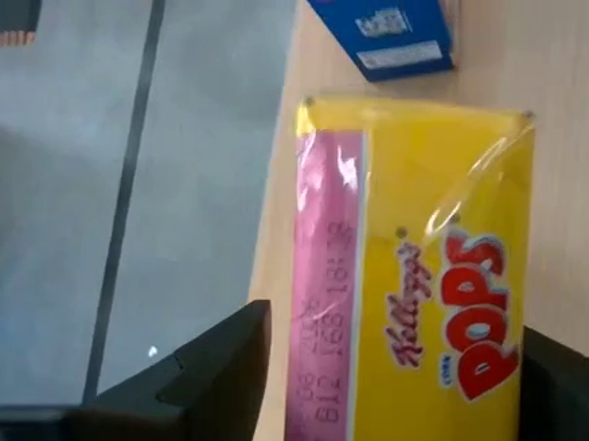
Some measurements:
Prompt: Facing the lens head-on, would the yellow cereal box seen at (414,167) be off to your left or right?
Response: left

Prompt: Suppose the image is mirrored so that its top and bottom trade places. Is the yellow cereal box seen at (414,167) then on the left or right side?
Response: right

